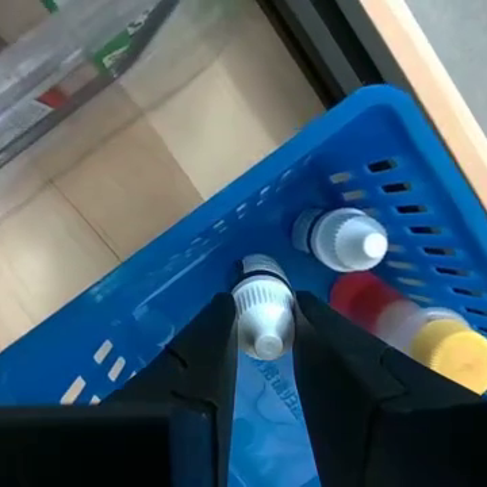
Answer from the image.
(1) In the wrist camera image, which vertical direction is the blue bin at <365, 160> from the small white bottle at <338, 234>? Reply with down or up.
Solution: up
(2) I'm curious, is the small white bottle wider than 4 centimeters? (yes/no)
Solution: no
